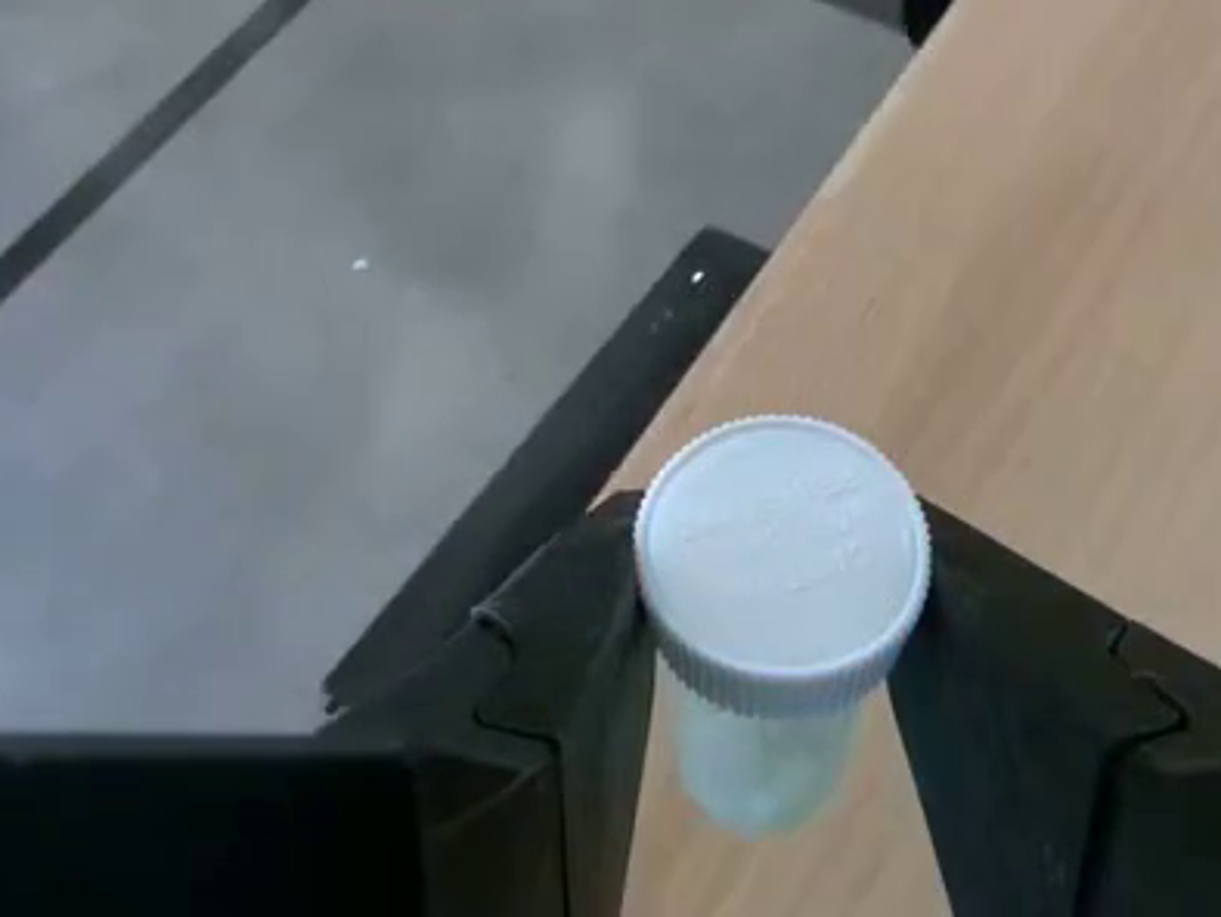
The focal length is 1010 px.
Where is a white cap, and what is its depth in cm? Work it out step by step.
Location: (785, 556)
Edges: (782, 416), (782, 714)
Size in pixels = 714 - 416 = 298 px
Real size ~ 2.7 cm
Distance = focal length * real size / size in pixels = 1010 * 2.7 / 298 = 9.2 cm
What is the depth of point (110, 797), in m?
0.03
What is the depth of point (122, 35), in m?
1.67
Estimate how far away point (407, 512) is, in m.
1.23
